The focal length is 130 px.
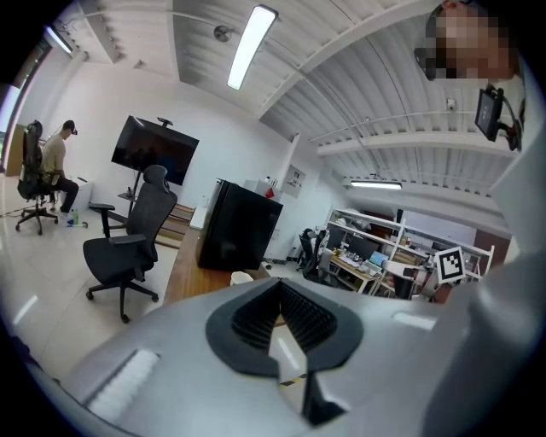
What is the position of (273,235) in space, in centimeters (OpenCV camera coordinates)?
(-3.0, 40.0, 265.2)

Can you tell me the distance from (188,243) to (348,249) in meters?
2.859

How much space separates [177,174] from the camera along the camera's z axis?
1465 millimetres

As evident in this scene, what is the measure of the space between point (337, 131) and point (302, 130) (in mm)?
715

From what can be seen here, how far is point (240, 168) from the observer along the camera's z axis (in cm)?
218.8

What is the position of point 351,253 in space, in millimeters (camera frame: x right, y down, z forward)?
(1613, 779, 2411)

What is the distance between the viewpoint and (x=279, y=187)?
2460 mm

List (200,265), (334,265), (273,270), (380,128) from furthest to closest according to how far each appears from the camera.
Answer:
(334,265), (273,270), (380,128), (200,265)

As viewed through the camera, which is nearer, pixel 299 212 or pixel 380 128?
pixel 380 128

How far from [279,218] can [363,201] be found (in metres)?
3.219

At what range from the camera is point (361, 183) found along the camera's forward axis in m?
2.482

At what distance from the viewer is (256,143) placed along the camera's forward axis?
221.9 centimetres

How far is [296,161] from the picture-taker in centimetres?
250.4

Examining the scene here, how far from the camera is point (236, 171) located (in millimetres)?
2169

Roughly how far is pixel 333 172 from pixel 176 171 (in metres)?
3.618

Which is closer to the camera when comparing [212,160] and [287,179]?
[212,160]

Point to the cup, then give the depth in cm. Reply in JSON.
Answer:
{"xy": [241, 277], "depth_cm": 57.6}

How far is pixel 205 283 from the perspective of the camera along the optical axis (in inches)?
20.26
